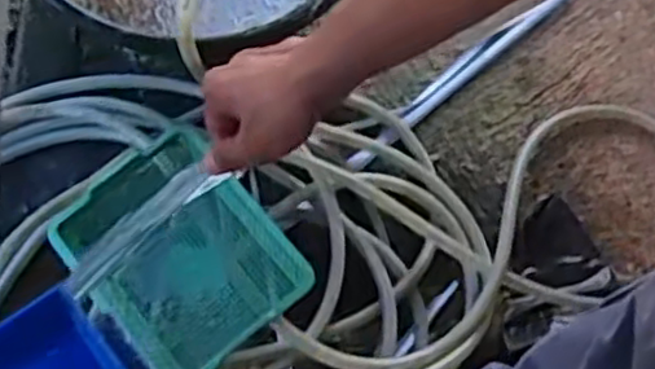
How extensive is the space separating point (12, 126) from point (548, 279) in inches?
33.04

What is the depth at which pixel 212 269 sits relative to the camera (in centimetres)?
112.3

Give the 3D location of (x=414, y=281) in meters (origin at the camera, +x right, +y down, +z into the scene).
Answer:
(0.128, 0.143, 1.219)

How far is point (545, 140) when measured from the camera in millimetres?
1363

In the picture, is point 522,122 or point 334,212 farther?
point 522,122

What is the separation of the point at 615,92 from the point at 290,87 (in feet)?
3.47

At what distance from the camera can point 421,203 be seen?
4.194 ft

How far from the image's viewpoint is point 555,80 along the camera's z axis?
4.635 feet

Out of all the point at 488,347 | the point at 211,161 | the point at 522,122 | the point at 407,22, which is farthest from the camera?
the point at 522,122

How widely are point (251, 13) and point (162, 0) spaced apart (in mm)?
133

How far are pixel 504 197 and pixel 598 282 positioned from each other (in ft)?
0.63

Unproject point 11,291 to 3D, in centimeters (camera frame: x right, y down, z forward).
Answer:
(-44.2, 15.0, 116.0)

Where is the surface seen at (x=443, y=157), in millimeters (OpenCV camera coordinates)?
(188, -44, 1343)

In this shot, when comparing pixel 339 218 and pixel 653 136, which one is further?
pixel 653 136

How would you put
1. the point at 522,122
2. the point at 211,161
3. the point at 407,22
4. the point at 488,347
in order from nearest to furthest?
the point at 407,22 → the point at 211,161 → the point at 488,347 → the point at 522,122

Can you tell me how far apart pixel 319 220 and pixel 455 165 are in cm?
25.4

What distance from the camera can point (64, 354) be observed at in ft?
1.05

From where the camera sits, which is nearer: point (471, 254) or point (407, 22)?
point (407, 22)

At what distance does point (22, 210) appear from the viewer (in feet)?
4.11

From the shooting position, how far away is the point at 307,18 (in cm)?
112.3

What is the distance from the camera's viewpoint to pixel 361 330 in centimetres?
119.7

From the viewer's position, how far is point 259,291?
1.11 metres

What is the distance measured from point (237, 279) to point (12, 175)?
0.40 metres
